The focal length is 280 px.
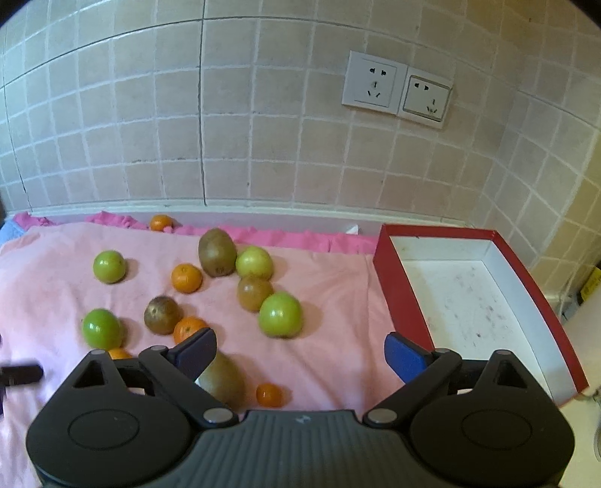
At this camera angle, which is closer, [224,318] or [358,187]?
[224,318]

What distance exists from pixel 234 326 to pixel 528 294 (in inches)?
15.91

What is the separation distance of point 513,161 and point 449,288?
266mm

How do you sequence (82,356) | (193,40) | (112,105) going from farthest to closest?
1. (112,105)
2. (193,40)
3. (82,356)

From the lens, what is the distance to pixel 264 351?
0.296 meters

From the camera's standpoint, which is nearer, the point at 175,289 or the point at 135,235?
the point at 175,289

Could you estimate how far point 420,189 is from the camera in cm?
46.4

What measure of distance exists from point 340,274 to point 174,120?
13.51 inches

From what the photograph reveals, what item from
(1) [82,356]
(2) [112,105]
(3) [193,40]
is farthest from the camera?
(2) [112,105]

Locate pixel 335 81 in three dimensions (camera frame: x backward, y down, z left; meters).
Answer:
(-0.339, -0.265, -0.051)

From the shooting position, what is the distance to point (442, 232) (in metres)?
0.388

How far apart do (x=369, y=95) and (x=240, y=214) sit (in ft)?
0.927

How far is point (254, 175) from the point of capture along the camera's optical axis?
437 mm

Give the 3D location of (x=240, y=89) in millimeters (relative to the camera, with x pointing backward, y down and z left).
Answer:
(-340, -254, 86)

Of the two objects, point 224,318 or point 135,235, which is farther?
point 135,235

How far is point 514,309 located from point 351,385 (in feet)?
0.945

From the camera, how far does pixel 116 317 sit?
0.271m

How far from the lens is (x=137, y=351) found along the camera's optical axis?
0.271 metres

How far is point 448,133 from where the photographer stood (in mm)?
387

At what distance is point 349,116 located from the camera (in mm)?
377

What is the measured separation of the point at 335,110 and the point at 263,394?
381 mm

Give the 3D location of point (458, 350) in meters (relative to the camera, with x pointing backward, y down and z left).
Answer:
(-0.300, 0.102, -0.194)

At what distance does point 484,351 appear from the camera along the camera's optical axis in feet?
0.977
